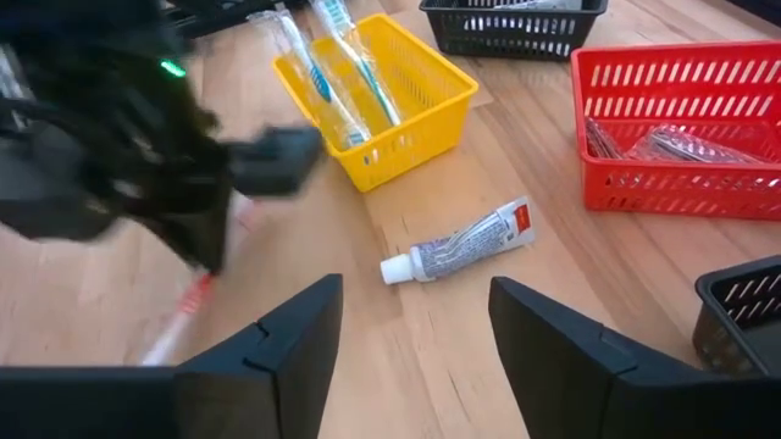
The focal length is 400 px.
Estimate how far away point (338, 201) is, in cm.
31.0
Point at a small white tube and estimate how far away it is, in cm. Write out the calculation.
Position in the image: (503, 232)
Edges: (385, 282), (530, 218)
Apparent size = √((530 − 385)² + (282 − 218)²) = 158 px
Real size ≈ 9.9 cm
Distance from the camera = focal length × real size / apparent size = 400 × 9.9 / 158 = 25.1 cm
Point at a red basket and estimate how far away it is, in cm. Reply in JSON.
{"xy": [703, 87], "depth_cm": 27.3}
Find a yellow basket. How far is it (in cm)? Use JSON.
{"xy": [432, 89], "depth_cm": 32.6}
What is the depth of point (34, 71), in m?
0.155
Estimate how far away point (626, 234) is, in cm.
25.0
